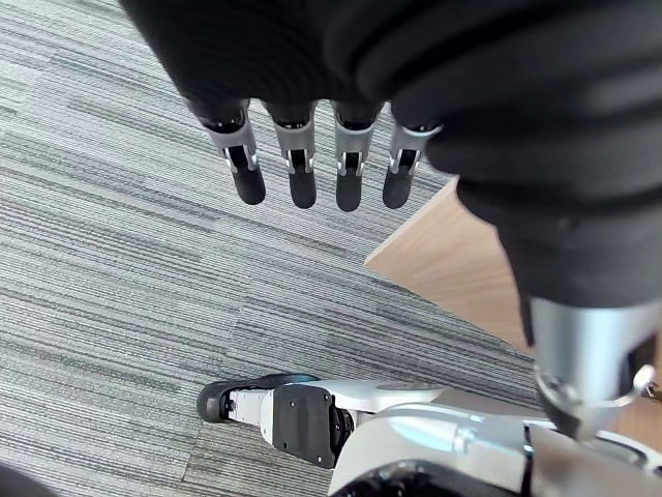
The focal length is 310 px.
What's the camera's distance to the carpet at x=102, y=259?
Options: 0.505 meters | 0.216 meters | 0.330 meters | 0.773 meters
0.505 meters
What's the camera's distance to pixel x=16, y=78?
Options: 0.155 meters | 1.029 meters | 0.548 meters | 0.292 meters
0.548 meters
What's the camera's distance to pixel x=261, y=273?
Options: 0.547 meters | 1.101 meters
0.547 meters
What's the camera's distance to pixel x=447, y=208?
Options: 0.272 meters | 0.472 meters
0.272 meters
What's the camera's distance to pixel x=293, y=124?
Options: 0.130 meters | 0.082 meters
0.130 meters
What's the camera's distance to pixel x=590, y=367?
Options: 0.065 meters | 0.129 meters | 0.033 meters
0.065 meters
